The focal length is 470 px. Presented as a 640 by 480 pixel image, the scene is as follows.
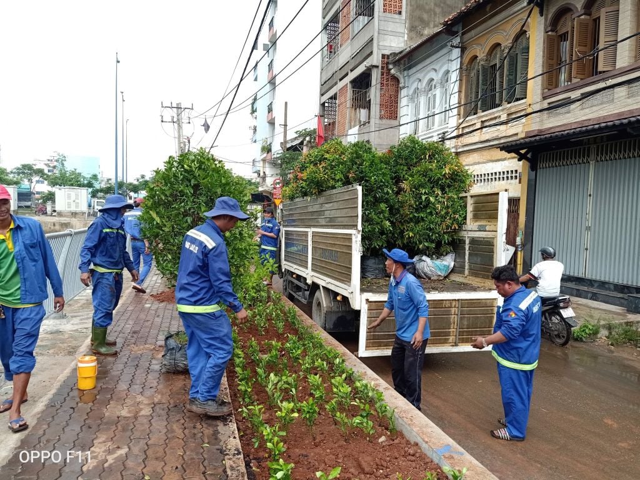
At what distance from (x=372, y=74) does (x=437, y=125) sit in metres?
4.67

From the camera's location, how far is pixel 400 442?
10.7 ft

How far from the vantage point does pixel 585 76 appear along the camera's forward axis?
1024 centimetres

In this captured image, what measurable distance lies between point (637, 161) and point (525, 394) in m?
6.76

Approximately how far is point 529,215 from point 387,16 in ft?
37.1

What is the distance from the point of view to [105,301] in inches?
204

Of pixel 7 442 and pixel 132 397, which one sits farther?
pixel 132 397

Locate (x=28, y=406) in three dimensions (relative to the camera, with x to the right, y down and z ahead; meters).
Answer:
(-2.48, 1.42, 3.98)

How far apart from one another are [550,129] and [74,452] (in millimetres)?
10568

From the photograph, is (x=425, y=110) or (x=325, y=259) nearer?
(x=325, y=259)

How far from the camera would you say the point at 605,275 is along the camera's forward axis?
30.0ft

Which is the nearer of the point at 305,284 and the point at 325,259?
the point at 325,259

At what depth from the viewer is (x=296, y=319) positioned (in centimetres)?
650

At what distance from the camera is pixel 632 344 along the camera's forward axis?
23.4 ft

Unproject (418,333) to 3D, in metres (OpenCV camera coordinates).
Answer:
(0.88, 0.84, 4.20)

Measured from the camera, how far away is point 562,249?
10180 mm

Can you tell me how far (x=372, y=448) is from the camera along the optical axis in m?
3.17

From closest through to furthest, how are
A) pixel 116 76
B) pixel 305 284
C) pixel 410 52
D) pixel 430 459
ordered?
pixel 430 459, pixel 305 284, pixel 410 52, pixel 116 76

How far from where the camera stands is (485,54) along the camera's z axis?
13.0 meters

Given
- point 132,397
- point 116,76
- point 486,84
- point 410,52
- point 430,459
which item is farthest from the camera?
point 116,76

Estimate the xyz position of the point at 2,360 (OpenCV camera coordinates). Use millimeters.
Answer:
(-2495, 947, 3676)

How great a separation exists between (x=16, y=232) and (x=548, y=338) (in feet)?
24.2

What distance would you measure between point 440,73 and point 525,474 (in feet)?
45.7
